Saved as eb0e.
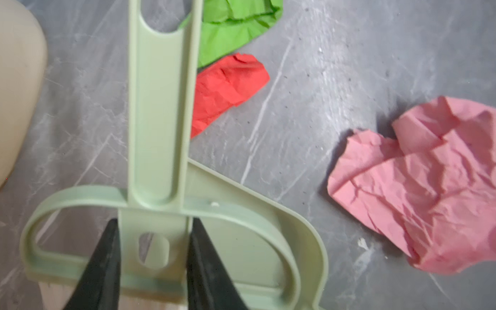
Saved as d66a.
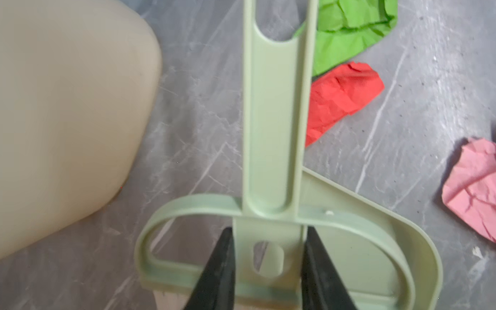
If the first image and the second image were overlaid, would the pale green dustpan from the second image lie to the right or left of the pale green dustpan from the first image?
right
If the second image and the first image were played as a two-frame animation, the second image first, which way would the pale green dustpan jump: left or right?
left
